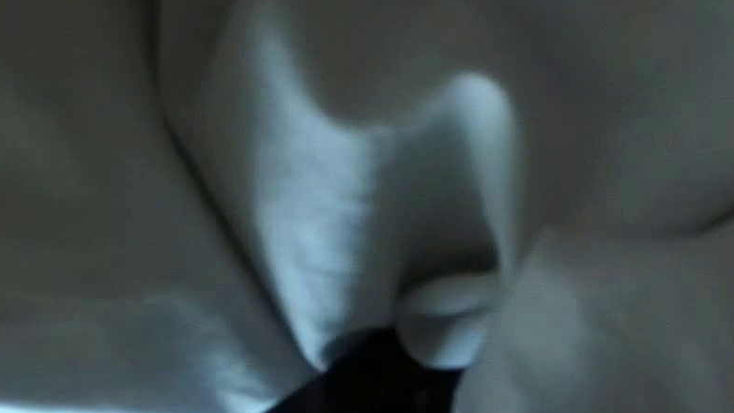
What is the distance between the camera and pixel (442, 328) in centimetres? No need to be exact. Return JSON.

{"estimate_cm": 12}

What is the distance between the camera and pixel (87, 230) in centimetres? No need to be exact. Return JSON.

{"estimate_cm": 12}

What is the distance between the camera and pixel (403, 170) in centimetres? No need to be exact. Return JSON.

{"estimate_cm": 12}

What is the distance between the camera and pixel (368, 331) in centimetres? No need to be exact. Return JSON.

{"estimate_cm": 12}

